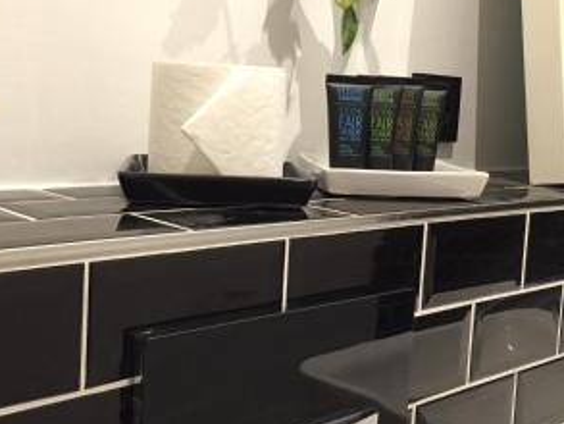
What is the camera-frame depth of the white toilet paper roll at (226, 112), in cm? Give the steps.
Opposite edges: (148, 120), (288, 120)
Actual size parallel to the image plane ≈ 11.9 cm
Apparent size = 288 − 148 = 140 px
Focal length ≈ 750 px
Depth = focal length × actual size / apparent size = 750 × 11.9 / 140 = 63.8 cm
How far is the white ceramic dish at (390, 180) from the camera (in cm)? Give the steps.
Opposite edges: (299, 167), (489, 175)
Actual size parallel to the image plane ≈ 19.3 cm
Apparent size = √((489 − 299)² + (175 − 167)²) = 190 px
Depth = focal length × actual size / apparent size = 750 × 19.3 / 190 = 76.2 cm
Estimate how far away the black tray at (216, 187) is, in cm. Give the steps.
Opposite edges: (117, 177), (316, 188)
Actual size parallel to the image plane ≈ 16.8 cm
Apparent size = √((316 − 117)² + (188 − 177)²) = 199 px
Depth = focal length × actual size / apparent size = 750 × 16.8 / 199 = 63.3 cm
